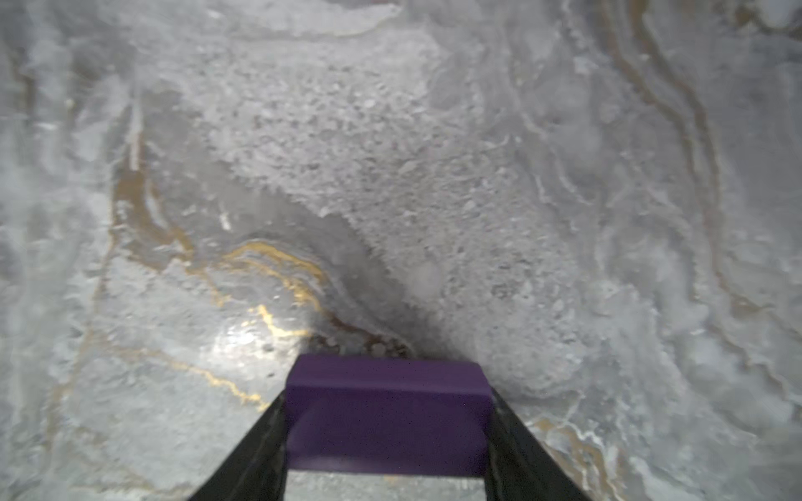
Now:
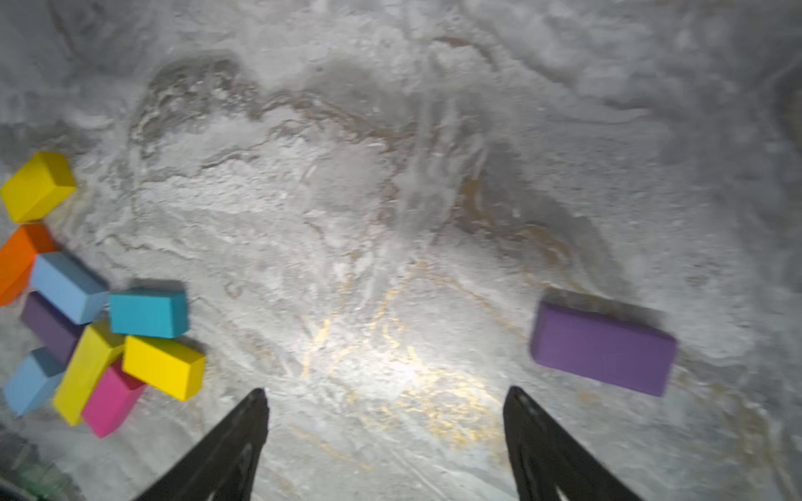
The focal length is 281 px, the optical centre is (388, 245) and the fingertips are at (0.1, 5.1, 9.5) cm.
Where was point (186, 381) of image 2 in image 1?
out of view
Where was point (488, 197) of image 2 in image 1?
[169, 200]
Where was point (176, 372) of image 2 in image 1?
out of view
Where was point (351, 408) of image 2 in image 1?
out of view
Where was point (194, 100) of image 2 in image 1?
out of view
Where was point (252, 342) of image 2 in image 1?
out of view
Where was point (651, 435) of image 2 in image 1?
[477, 497]
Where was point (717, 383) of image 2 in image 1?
[544, 419]
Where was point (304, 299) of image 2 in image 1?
out of view
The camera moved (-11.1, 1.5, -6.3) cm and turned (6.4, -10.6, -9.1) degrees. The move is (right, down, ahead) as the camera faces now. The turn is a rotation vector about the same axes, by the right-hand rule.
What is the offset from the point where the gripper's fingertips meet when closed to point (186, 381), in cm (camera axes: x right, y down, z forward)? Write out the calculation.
Match in image 1: out of view, so can't triangulate
Depth by eye ≈ 20.7 cm
Right of the camera ≈ -14.9 cm
Down from the camera ≈ 9.4 cm
Offset = (right, down, depth) - fingertips = (-14.9, 9.4, 20.7) - (0.1, 5.1, 9.5) = (-15.0, 4.3, 11.2) cm
Between the fingers? no
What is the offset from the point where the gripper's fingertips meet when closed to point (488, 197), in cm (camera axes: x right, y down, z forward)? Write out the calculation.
Match in image 1: (169, 200)
Lens distortion: small
Corrected for the turn = (169, 200) rotated by (-6.4, 10.6, 9.1) degrees = (251, 209)
Parallax in x = 251 - 488 = -237 px
Pixels from centre = 251 - 388 = -137 px
Depth = (focal length × move right - pixels from centre × move ahead) / parallax = (281 × (-11.1) - (-137) × (-6.3)) / (-237) = (-3119.1 - 863.1) / (-237) = -3982.2 / (-237) = 16.8 cm
Right of the camera ≈ 6.0 cm
Down from the camera ≈ -2.6 cm
Offset = (right, down, depth) - fingertips = (6.0, -2.6, 16.8) - (0.1, 5.1, 9.5) = (5.9, -7.7, 7.3) cm
Between the fingers? no
